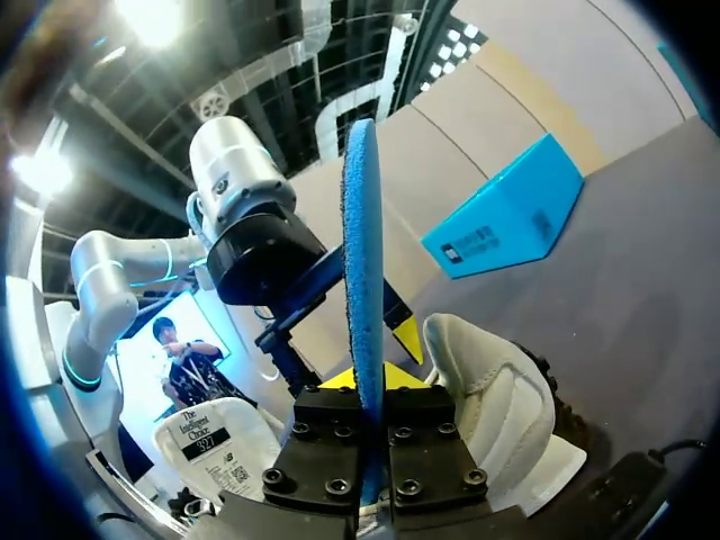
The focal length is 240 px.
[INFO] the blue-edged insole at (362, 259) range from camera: 2.5 inches.
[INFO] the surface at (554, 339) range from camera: 6.8 inches.
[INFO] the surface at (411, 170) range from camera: 70.6 inches.
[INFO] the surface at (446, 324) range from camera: 3.9 inches.
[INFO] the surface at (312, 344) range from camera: 69.7 inches.
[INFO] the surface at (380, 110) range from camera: 192.4 inches.
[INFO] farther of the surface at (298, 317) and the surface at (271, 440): The surface at (298, 317).
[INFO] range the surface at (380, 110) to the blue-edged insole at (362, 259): 250.7 inches.
